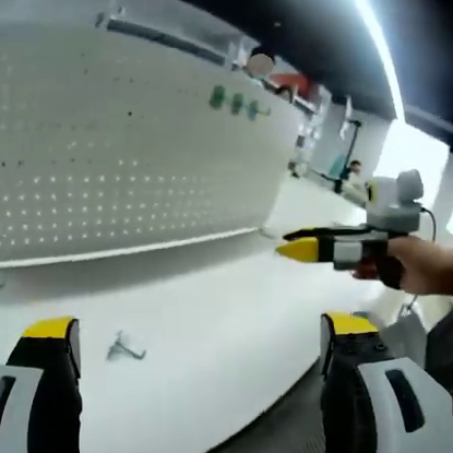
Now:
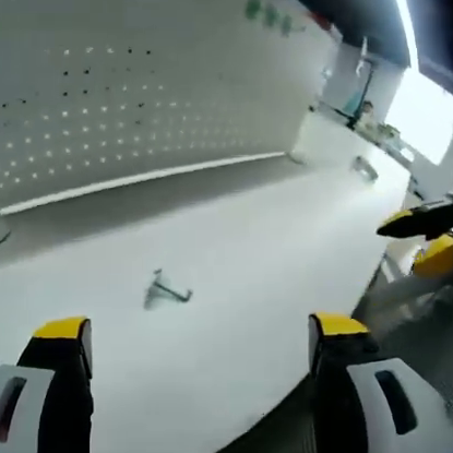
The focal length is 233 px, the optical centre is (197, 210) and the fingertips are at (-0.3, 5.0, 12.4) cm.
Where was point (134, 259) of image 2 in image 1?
[104, 320]
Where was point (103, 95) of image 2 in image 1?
[88, 168]
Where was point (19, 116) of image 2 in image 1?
[16, 174]
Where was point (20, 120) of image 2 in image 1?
[17, 178]
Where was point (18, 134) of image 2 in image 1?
[14, 190]
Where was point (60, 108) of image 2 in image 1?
[52, 174]
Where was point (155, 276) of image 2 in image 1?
[117, 337]
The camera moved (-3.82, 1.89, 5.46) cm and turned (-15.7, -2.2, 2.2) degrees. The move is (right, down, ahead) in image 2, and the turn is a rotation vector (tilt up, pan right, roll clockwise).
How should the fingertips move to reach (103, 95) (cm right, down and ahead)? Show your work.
Match in image 1: (88, 168)
Lens distortion: too large to triangulate
Depth: about 24.6 cm
Right of the camera: about -11.7 cm
Down from the camera: about -14.3 cm
Offset = (right, down, depth) - fingertips = (-11.7, -14.3, 24.6) - (-0.3, 5.0, 12.4) = (-11.4, -19.3, 12.2) cm
Between the fingers? no
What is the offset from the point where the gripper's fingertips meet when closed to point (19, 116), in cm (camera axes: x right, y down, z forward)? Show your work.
Match in image 1: (16, 174)
Lens distortion: too large to triangulate
Depth: about 19.2 cm
Right of the camera: about -20.6 cm
Down from the camera: about -10.8 cm
Offset = (right, down, depth) - fingertips = (-20.6, -10.8, 19.2) - (-0.3, 5.0, 12.4) = (-20.3, -15.8, 6.8) cm
Between the fingers? no
